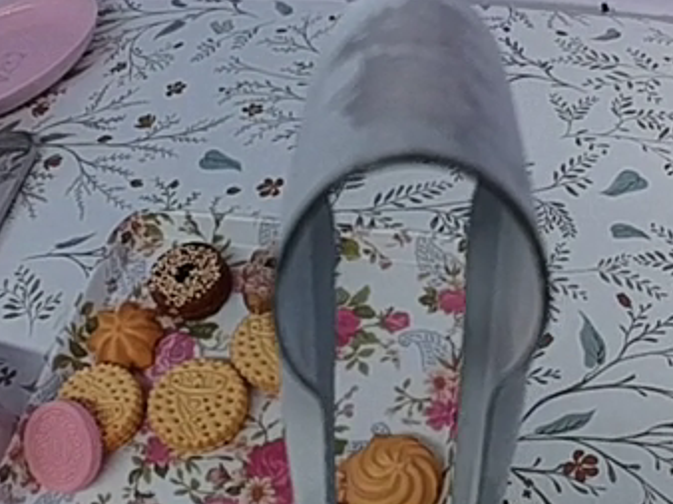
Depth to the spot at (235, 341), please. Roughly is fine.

The spot at (235, 341) sits about 33 centimetres away.

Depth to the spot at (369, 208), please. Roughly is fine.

The spot at (369, 208) sits about 39 centimetres away.

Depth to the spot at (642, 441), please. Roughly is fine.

The spot at (642, 441) sits about 28 centimetres away.

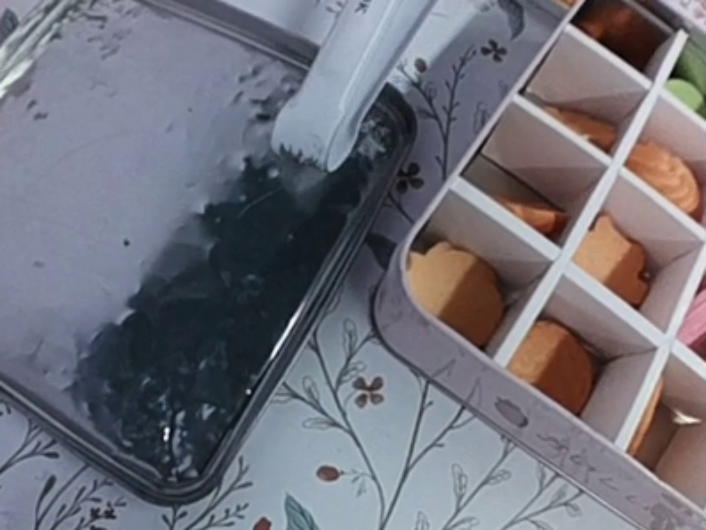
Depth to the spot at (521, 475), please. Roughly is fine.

The spot at (521, 475) sits about 21 centimetres away.

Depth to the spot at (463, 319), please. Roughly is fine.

The spot at (463, 319) sits about 20 centimetres away.

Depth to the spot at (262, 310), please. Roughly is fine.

The spot at (262, 310) sits about 22 centimetres away.

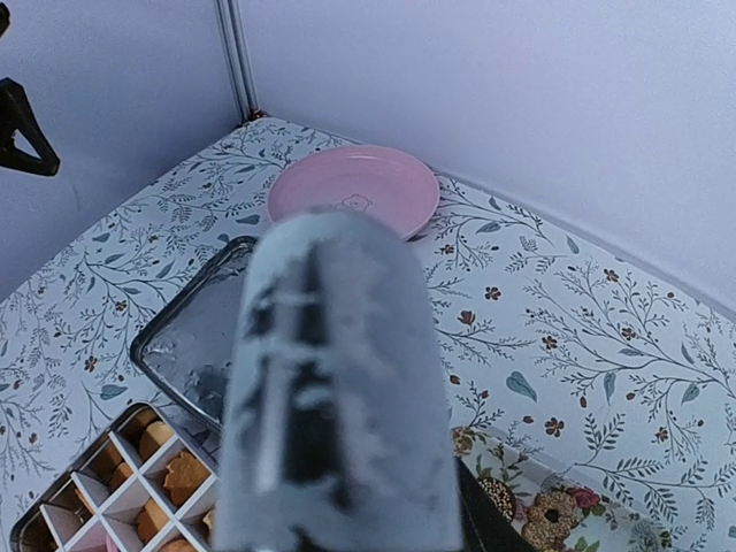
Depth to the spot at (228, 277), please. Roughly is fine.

The spot at (228, 277) sits about 39 centimetres away.

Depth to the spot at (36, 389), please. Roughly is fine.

The spot at (36, 389) sits about 30 centimetres away.

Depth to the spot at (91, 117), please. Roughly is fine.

The spot at (91, 117) sits about 46 centimetres away.

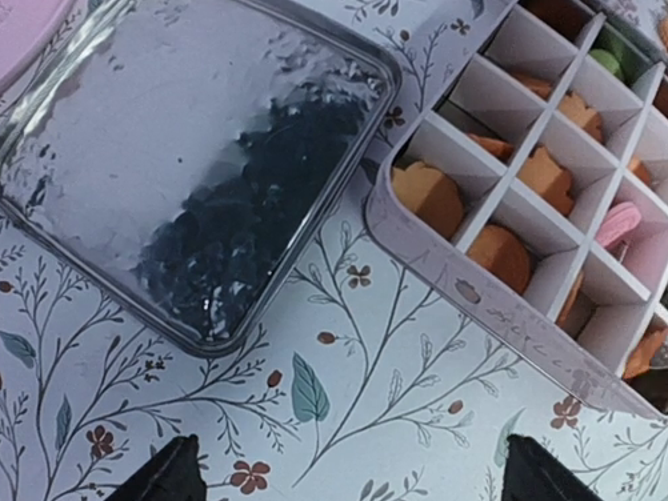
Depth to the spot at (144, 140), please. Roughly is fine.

The spot at (144, 140) sits about 22 centimetres away.

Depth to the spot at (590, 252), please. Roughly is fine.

The spot at (590, 252) sits about 17 centimetres away.

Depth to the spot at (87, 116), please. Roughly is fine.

The spot at (87, 116) sits about 22 centimetres away.

